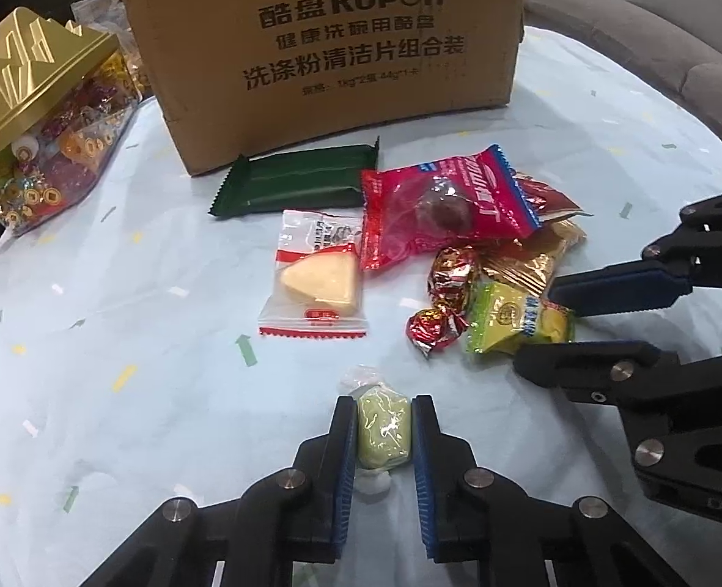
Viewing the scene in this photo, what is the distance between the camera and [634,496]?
0.09 meters

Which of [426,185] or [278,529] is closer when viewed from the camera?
[278,529]

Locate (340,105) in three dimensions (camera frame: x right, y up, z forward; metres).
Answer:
(-0.014, 0.116, 0.212)

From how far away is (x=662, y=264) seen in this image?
0.315 ft

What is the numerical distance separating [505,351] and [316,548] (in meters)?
0.10

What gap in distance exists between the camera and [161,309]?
6.42 inches

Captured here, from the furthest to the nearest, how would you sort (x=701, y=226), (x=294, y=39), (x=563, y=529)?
(x=294, y=39)
(x=701, y=226)
(x=563, y=529)

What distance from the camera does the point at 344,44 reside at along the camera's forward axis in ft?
0.59

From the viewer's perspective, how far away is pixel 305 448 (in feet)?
0.31

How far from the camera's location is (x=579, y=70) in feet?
0.97

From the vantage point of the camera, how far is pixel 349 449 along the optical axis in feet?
0.30

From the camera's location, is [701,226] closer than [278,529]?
No

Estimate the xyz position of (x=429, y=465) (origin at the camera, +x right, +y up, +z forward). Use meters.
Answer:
(0.016, -0.041, 0.083)

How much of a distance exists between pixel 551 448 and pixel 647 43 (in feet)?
3.37

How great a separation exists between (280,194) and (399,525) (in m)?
0.16

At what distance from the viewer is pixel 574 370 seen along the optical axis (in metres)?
0.10

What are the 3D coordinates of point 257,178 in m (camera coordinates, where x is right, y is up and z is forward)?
(-0.058, 0.064, 0.197)

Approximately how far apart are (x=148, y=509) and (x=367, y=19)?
25.4 cm

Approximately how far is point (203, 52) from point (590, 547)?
24.4cm

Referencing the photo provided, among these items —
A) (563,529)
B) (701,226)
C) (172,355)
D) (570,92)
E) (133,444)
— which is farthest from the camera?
(570,92)

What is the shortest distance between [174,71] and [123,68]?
261 mm

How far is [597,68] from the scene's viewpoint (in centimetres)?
30.0

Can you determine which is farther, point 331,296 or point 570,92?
point 570,92
